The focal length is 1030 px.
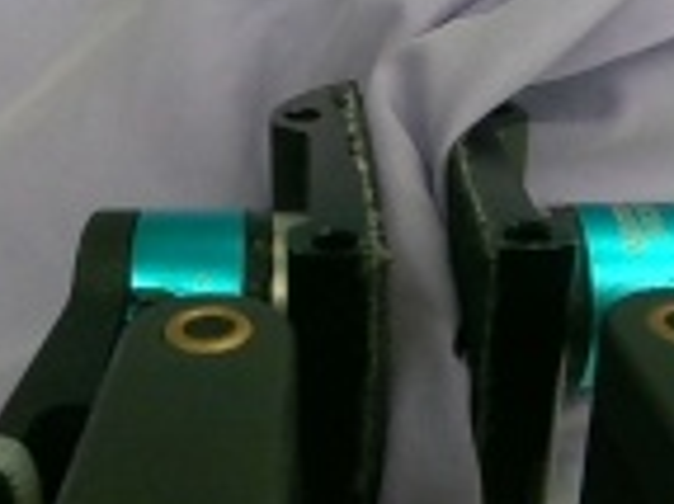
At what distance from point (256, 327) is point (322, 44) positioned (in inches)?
2.11

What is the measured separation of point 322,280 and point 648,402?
2.9cm

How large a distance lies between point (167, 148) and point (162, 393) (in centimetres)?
5.6

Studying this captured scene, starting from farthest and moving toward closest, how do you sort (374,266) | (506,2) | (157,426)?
(506,2)
(374,266)
(157,426)

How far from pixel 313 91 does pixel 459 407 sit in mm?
36

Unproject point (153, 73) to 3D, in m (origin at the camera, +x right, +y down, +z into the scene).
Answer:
(-0.022, -0.022, 0.122)

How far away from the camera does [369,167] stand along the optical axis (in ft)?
0.327

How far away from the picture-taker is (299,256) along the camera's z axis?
8.5cm

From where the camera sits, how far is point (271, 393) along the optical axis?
0.068 meters

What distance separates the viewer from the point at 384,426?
0.096 m

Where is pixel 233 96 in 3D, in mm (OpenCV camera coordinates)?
(-12, -18, 119)

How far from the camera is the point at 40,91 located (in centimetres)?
12.6

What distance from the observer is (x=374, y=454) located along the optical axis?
0.093m

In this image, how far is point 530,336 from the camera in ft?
0.291

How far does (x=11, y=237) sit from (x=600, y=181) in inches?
2.72

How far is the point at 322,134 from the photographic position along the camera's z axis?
0.101 m

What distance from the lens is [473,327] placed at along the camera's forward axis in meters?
0.093

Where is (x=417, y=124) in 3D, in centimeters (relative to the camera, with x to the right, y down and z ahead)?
(0.8, -1.3, 10.6)

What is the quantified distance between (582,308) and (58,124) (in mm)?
68

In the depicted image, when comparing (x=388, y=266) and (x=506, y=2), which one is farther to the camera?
(x=506, y=2)

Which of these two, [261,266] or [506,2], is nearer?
[261,266]

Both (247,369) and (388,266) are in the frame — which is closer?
(247,369)

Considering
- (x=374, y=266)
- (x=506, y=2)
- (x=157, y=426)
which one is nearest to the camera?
(x=157, y=426)
